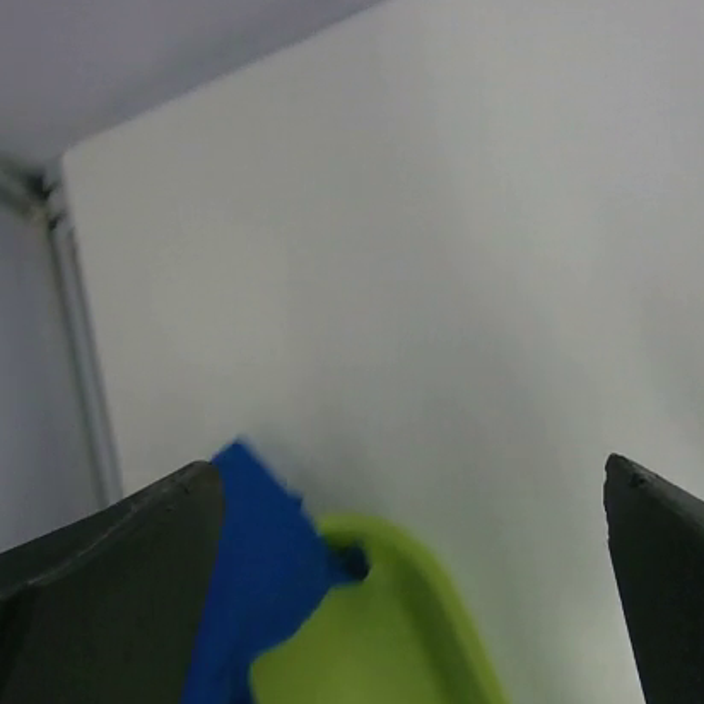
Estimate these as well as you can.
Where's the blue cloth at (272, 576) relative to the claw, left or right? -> Left
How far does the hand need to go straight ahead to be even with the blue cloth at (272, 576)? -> 5.3 centimeters
